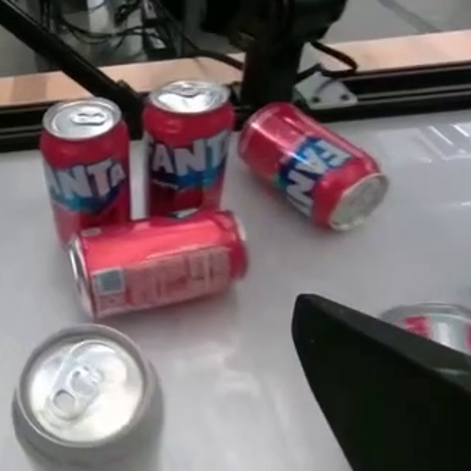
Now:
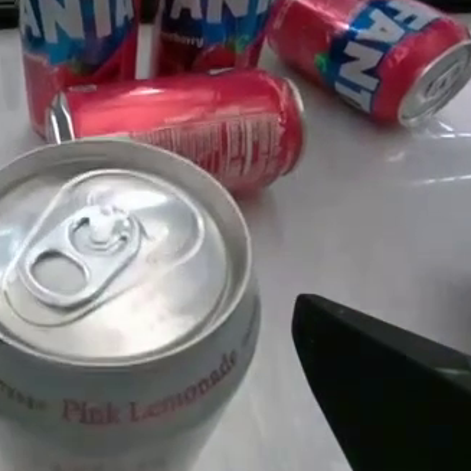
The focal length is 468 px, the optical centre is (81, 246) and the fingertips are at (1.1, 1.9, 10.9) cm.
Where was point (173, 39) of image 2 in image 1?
[156, 183]
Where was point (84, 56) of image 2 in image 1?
[92, 205]
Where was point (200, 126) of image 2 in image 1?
[171, 259]
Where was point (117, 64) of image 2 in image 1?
[116, 207]
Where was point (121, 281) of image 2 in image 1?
[93, 404]
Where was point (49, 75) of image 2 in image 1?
[69, 216]
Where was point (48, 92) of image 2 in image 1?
[68, 227]
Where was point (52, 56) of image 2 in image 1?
[70, 206]
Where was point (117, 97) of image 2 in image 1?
[114, 239]
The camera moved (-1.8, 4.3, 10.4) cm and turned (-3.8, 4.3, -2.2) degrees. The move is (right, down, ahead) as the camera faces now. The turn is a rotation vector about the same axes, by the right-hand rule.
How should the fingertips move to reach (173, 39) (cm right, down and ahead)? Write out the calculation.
Match in image 1: (156, 183)
Lens distortion: small
Without the rotation = (156, 183) rotated by (3.8, -4.3, 2.2) degrees = (124, 154)
Shift in y = 154 − 39 = 115 px
Pixels from centre = 154 − 246 = -92 px
Depth = (focal length × move down − pixels from centre × move ahead) ÷ shift = (468 × 4.3 − (-92) × 10.4) ÷ 115 = (2012.4 − (-956.8)) ÷ 115 = 2969.2 ÷ 115 = 25.8 cm
Right of the camera = (x − centre x) × depth ÷ focal length = (173 − 81) × 25.8 ÷ 468 = 5.1 cm
Down from the camera = (y − centre y) × depth ÷ focal length = (39 − 246) × 25.8 ÷ 468 = -11.4 cm
Offset = (right, down, depth) − fingertips = (5.1, -11.4, 25.8) − (1.1, 1.9, 10.9) = (4.0, -13.3, 14.9) cm
Between the fingers? no
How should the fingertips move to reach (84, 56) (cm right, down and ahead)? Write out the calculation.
Match in image 1: (92, 205)
Lens distortion: small
Without the rotation = (92, 205) rotated by (3.8, -4.3, 2.2) degrees = (59, 173)
Shift in y = 173 − 56 = 117 px
Pixels from centre = 173 − 246 = -73 px
Depth = (focal length × move down − pixels from centre × move ahead) ÷ shift = (468 × 4.3 − (-73) × 10.4) ÷ 117 = (2012.4 − (-759.2)) ÷ 117 = 2771.6 ÷ 117 = 23.7 cm
Right of the camera = (x − centre x) × depth ÷ focal length = (84 − 81) × 23.7 ÷ 468 = 0.2 cm
Down from the camera = (y − centre y) × depth ÷ focal length = (56 − 246) × 23.7 ÷ 468 = -9.6 cm
Offset = (right, down, depth) − fingertips = (0.2, -9.6, 23.7) − (1.1, 1.9, 10.9) = (-0.9, -11.5, 12.8) cm
Between the fingers? no
